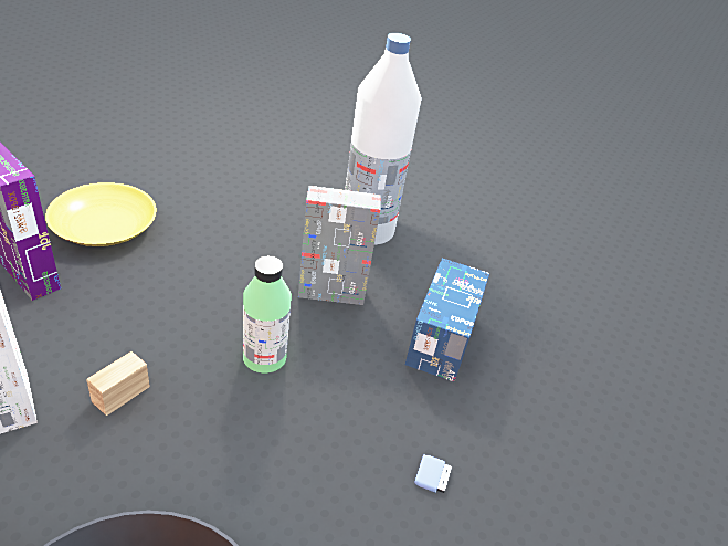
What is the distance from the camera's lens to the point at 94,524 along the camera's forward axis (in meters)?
0.60

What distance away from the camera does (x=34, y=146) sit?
1100 millimetres

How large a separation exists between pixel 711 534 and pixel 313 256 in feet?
1.86

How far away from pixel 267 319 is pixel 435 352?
21.3 centimetres

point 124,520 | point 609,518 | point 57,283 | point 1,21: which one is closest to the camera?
point 124,520

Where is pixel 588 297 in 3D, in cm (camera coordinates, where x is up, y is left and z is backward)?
(-3.8, -34.3, -99.2)

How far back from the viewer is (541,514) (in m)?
0.71

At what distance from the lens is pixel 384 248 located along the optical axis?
1.02 m

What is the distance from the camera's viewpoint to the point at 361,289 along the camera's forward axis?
0.90 m

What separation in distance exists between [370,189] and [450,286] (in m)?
0.21

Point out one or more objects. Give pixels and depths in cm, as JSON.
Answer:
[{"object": "block", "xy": [118, 382], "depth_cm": 72.0}, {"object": "bottle", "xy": [384, 133], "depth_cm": 89.2}, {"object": "plug", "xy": [433, 474], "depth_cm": 71.7}]

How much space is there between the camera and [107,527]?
0.60m

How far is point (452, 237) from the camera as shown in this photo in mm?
1063

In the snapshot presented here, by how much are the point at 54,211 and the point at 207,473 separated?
479 mm

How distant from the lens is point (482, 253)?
3.413ft

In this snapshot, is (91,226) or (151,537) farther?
(91,226)

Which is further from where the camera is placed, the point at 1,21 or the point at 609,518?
the point at 1,21

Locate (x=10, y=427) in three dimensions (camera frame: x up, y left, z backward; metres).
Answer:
(-0.162, 0.371, -0.701)
